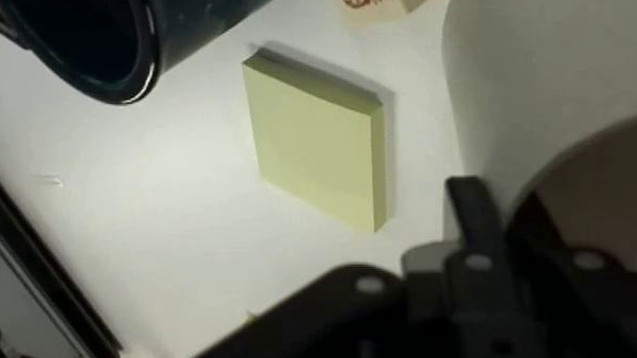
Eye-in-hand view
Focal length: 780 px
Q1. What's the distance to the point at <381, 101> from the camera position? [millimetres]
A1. 346 millimetres

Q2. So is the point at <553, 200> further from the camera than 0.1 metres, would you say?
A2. yep

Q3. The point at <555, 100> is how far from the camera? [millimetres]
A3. 154 millimetres

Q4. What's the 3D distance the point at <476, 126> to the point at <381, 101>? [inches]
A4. 6.7 inches

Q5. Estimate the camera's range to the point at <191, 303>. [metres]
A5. 0.660 metres

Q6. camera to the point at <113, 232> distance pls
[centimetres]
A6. 67.2 centimetres

